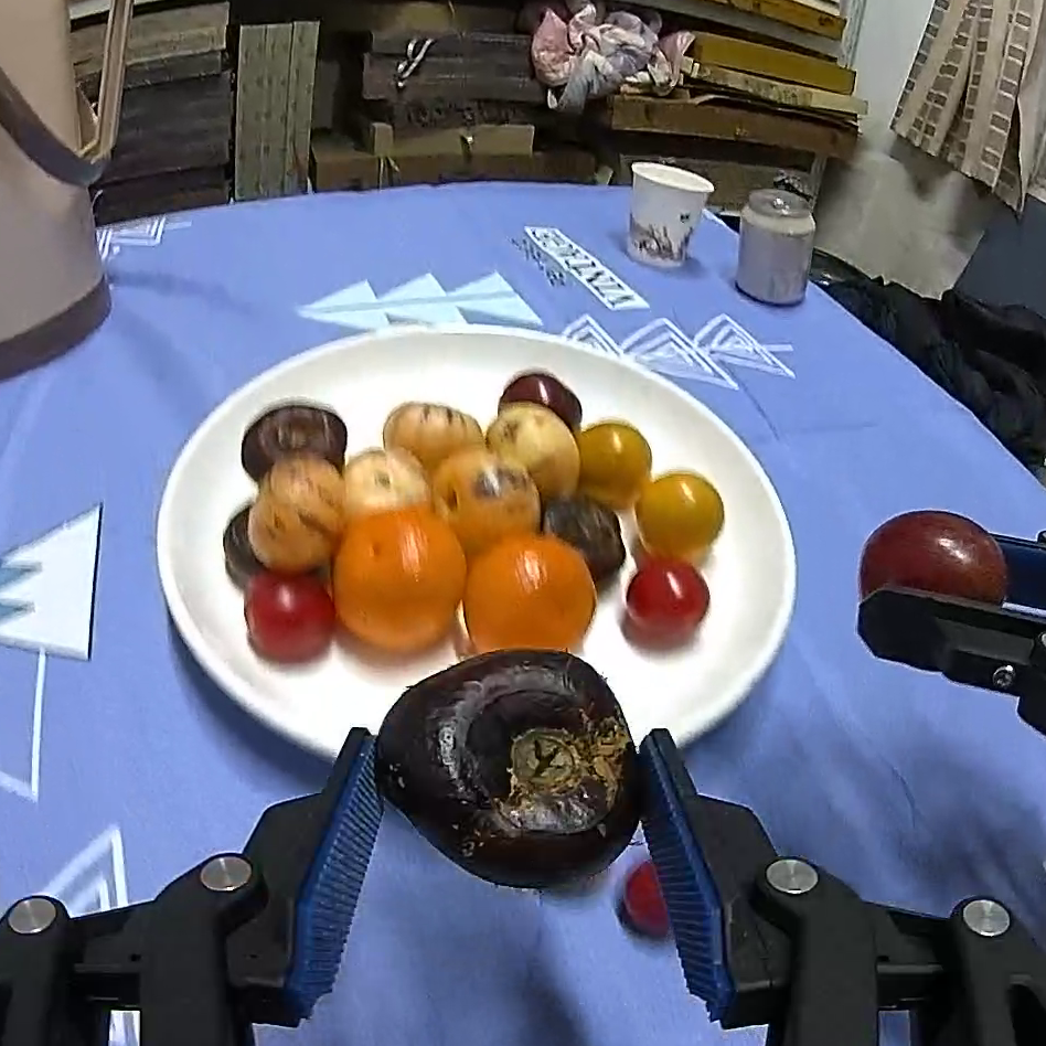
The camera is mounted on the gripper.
- Does the dark purple fruit at pixel (505,756) stretch wider than 0.03 m? Answer in JSON.
- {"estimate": true}
- As seen in the photo, which lies farther from the camera: the white plate at pixel (683,691) or the dark purple fruit at pixel (505,756)? Answer in JSON.
- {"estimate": "white plate"}
- Estimate depth: the paper cup at pixel (671,198). Use meters. Answer in JSON.
- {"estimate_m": 0.501}
